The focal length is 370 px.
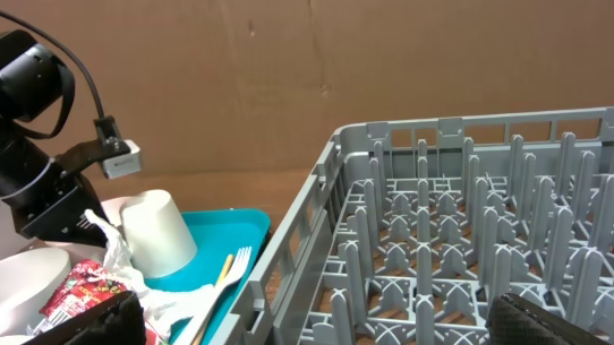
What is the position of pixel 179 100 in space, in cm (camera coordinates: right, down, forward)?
(-22.5, -12.8, 65.7)

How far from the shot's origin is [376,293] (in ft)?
1.142

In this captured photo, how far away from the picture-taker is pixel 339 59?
0.565m

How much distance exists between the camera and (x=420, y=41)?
0.529 meters

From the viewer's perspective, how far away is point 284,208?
1.757 feet

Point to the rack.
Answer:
[468,235]

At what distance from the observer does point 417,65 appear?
543 mm

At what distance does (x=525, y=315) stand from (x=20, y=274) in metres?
0.515

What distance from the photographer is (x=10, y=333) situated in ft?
1.144

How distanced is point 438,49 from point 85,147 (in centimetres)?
47.3

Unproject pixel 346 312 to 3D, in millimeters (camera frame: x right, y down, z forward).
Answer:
(25, 89, 230)

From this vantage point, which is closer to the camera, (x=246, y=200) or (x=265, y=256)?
(x=265, y=256)

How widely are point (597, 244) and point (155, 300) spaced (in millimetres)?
430

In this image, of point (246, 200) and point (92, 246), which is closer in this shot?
point (92, 246)

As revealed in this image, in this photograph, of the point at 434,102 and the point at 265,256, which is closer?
the point at 265,256

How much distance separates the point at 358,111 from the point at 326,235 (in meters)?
0.276

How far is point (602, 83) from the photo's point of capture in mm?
500

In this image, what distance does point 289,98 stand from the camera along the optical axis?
0.610 m
